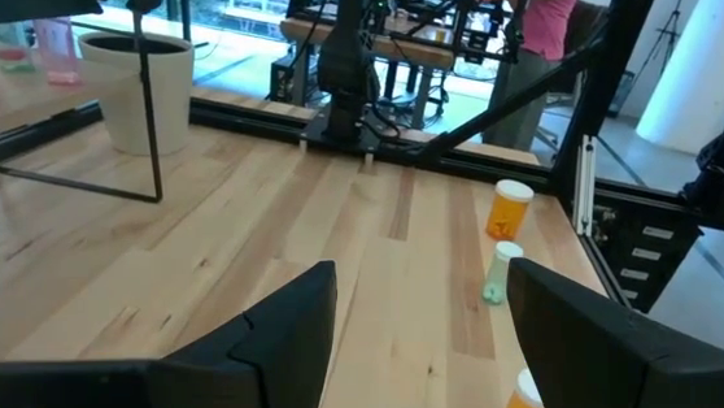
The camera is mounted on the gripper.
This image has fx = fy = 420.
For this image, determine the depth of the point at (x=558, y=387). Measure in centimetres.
8.0cm
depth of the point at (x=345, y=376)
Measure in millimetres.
320mm
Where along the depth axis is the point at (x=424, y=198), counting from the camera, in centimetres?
59.5cm
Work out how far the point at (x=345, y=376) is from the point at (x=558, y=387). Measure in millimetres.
263mm
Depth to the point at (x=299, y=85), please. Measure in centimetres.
209.4cm
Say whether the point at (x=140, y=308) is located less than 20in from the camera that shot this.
yes
